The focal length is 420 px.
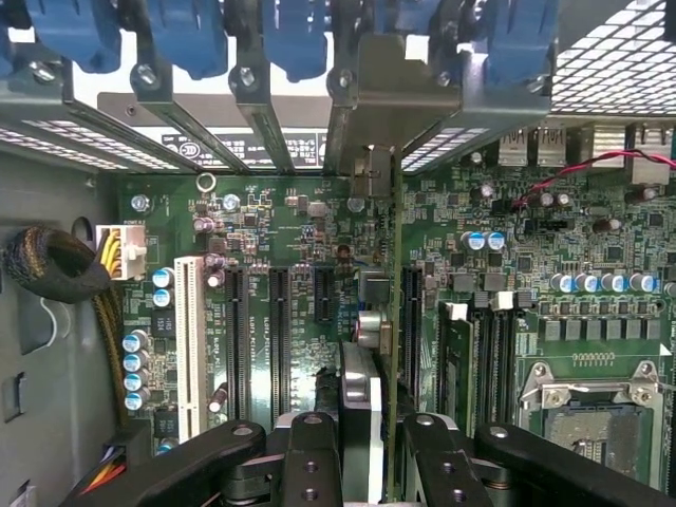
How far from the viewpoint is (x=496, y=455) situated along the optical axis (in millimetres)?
95

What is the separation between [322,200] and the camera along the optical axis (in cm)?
19.6

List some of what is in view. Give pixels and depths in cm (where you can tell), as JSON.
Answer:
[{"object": "gpu", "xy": [395, 317]}, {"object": "motherboard", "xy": [506, 265], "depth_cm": 20.3}, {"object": "blue latches", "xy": [191, 32], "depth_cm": 7.2}, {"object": "memory stick", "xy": [455, 359], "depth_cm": 18.6}]

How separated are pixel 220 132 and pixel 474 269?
137mm

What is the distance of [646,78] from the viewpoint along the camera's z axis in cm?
12.5

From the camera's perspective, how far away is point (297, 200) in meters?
0.20

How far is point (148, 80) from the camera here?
0.277 feet

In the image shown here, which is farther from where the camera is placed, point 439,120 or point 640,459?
point 640,459

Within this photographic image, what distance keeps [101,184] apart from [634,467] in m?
0.30

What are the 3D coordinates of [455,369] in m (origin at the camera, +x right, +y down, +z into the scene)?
(0.053, 0.050, 0.185)

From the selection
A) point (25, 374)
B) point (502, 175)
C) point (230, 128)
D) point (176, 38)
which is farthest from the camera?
point (502, 175)

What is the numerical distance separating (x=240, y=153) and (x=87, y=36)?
0.11 metres

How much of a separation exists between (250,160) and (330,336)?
8.9cm

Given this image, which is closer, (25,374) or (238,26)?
(238,26)

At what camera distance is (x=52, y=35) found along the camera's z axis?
0.07m

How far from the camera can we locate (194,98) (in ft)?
0.30

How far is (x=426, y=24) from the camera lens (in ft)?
0.27

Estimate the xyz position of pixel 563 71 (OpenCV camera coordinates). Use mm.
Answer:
(66, -54, 120)
